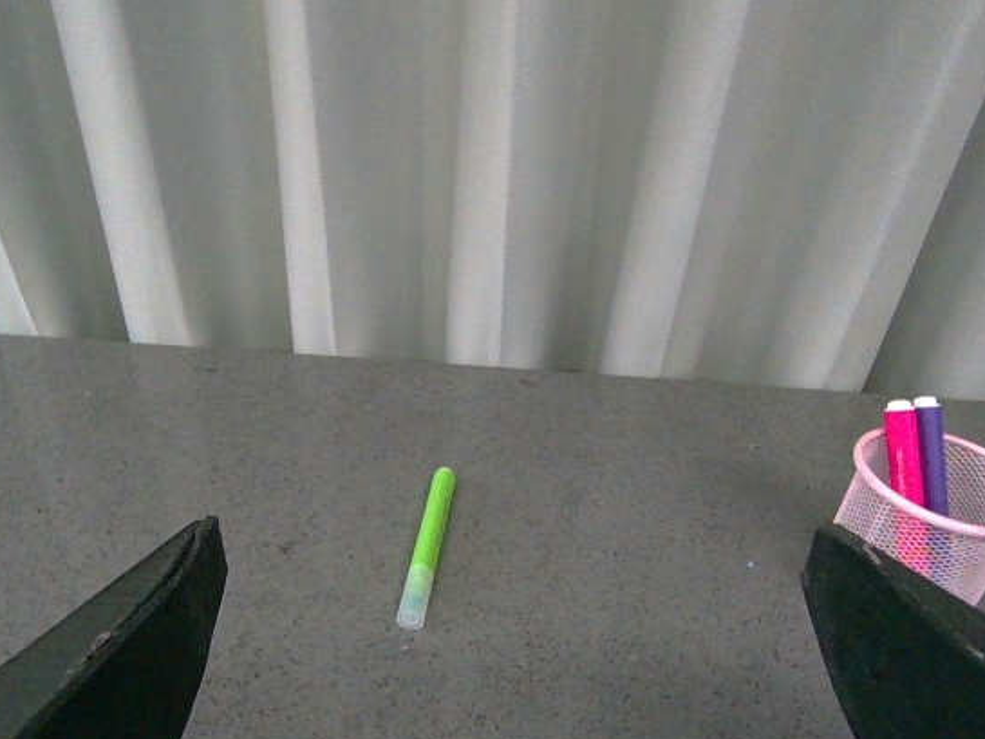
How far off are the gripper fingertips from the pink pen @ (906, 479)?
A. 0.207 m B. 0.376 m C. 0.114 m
B. 0.376 m
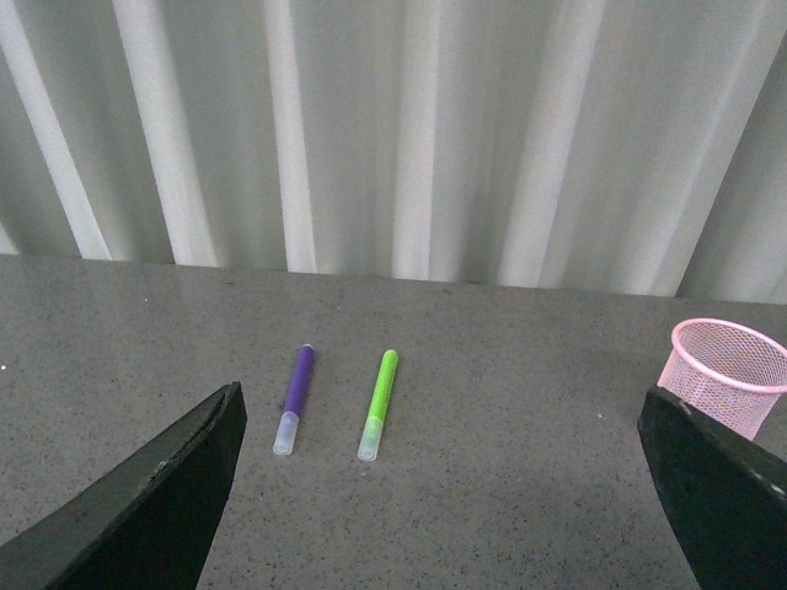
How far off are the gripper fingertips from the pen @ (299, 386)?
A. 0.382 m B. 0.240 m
A. 0.382 m
